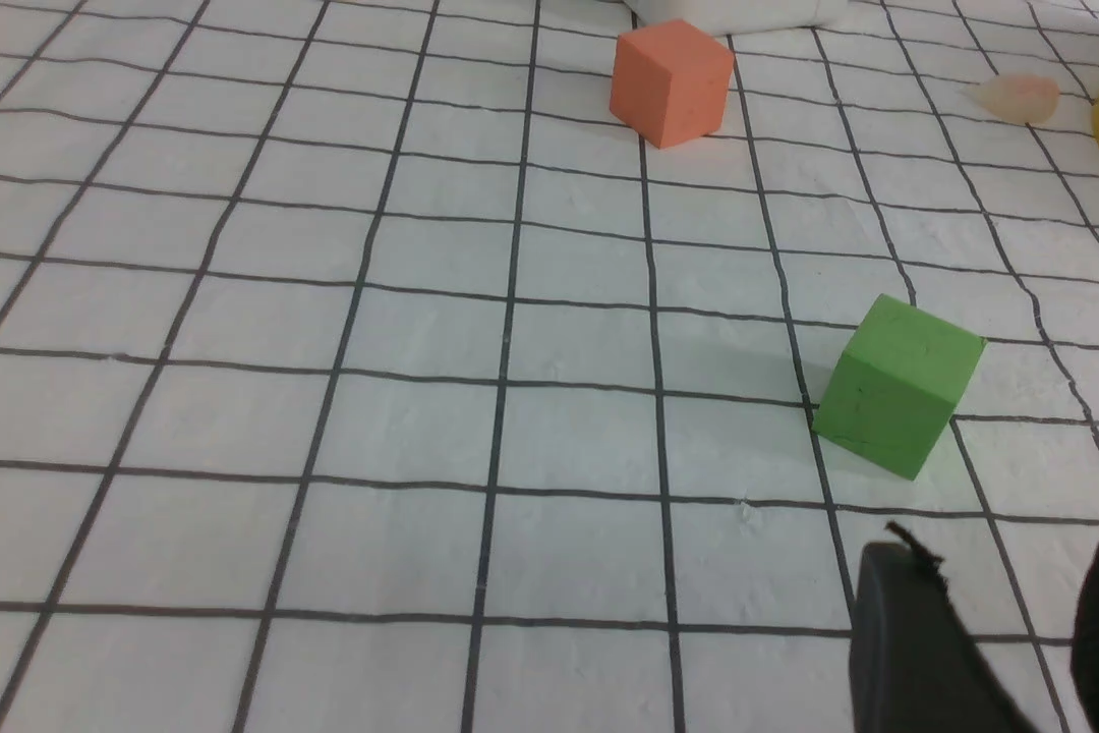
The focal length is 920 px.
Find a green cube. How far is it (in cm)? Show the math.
Location: (897, 385)
Endpoints: (860, 456), (931, 314)
Apparent size = sqrt((931 - 860)^2 + (456 - 314)^2) = 159 px
Real size ≈ 4.9 cm
Distance from the camera = focal length * real size / apparent size = 920 * 4.9 / 159 = 28.4 cm
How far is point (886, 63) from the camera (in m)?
0.520
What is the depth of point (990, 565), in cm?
26.9
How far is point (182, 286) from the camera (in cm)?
30.4
